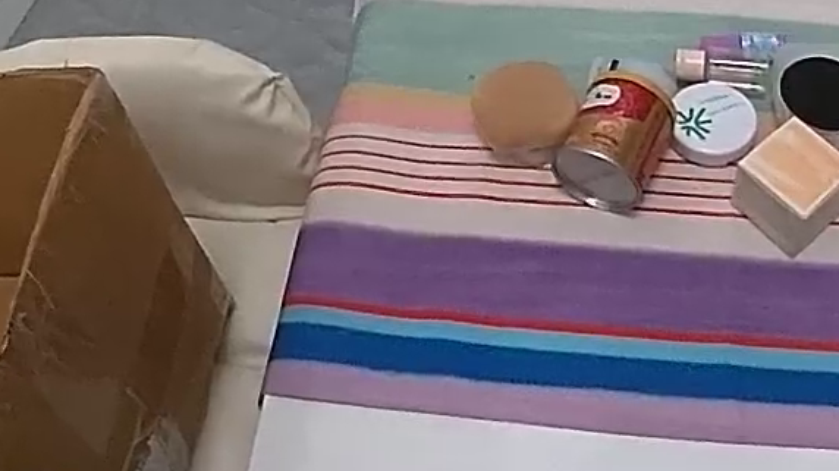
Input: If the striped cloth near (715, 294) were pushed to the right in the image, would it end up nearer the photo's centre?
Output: no
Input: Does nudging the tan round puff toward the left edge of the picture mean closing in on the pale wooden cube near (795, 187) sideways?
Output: no
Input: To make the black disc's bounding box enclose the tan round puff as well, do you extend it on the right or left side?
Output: left
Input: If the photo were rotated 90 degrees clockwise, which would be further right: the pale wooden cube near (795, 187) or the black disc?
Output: the black disc
